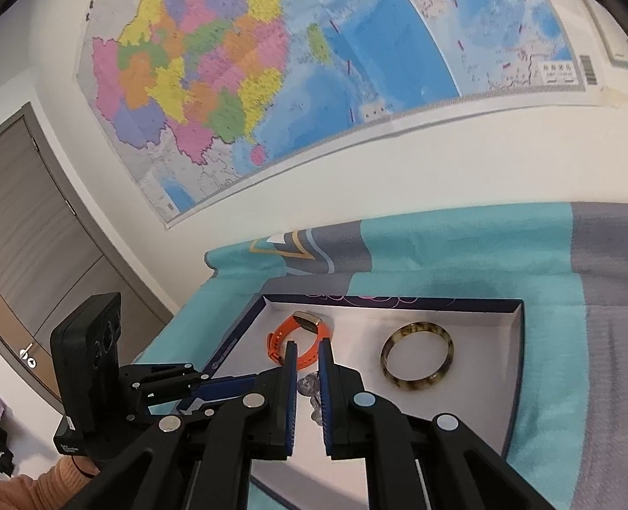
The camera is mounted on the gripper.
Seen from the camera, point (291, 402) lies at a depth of 0.077 metres.
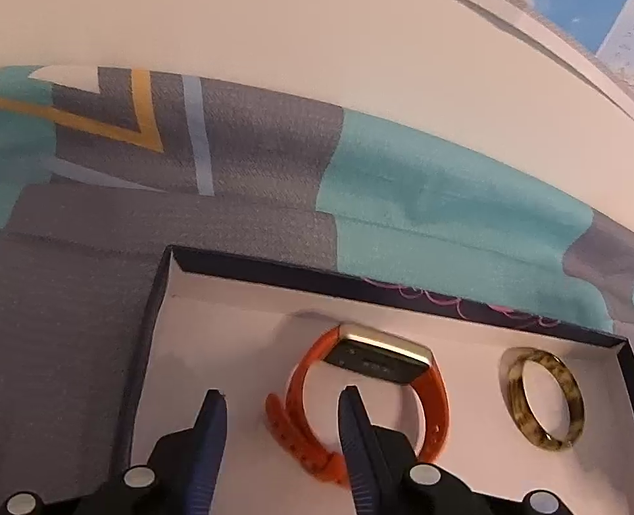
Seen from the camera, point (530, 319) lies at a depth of 0.195 metres.
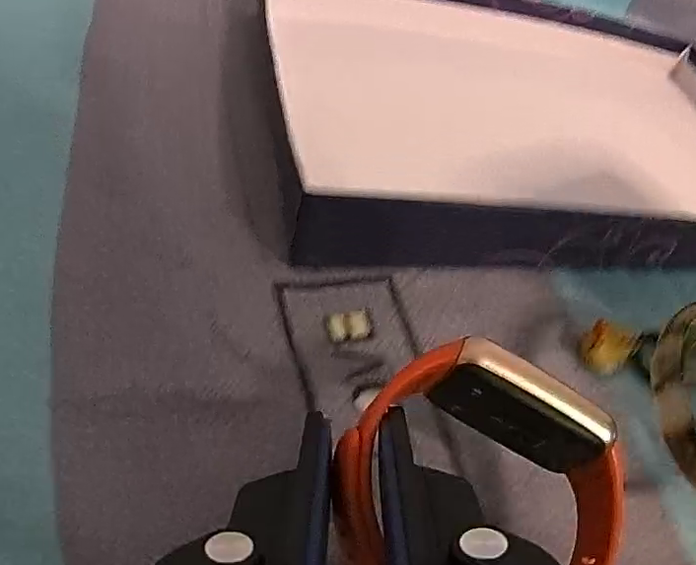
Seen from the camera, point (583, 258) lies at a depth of 0.216 metres.
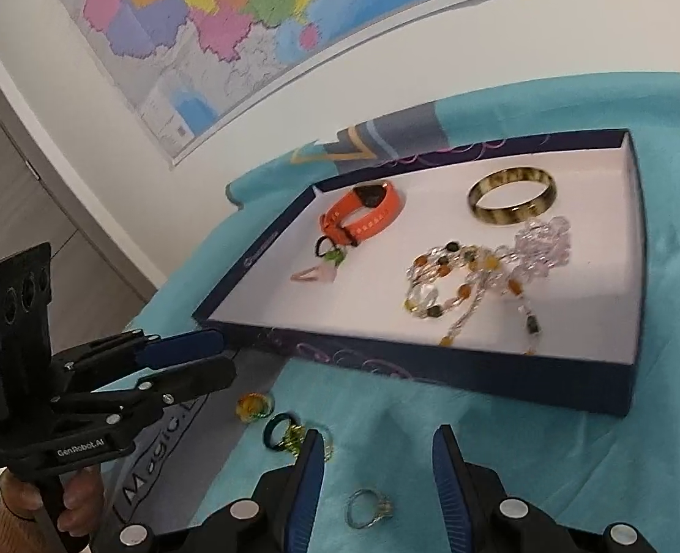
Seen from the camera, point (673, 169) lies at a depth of 0.166 metres.
